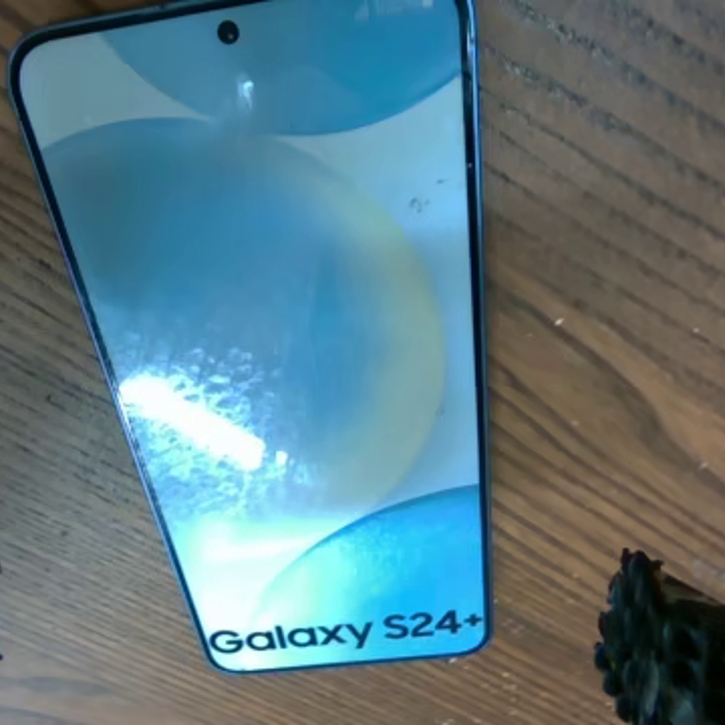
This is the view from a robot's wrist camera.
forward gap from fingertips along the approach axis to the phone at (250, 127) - 44 mm
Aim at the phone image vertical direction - up
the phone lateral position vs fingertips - left: 9 mm
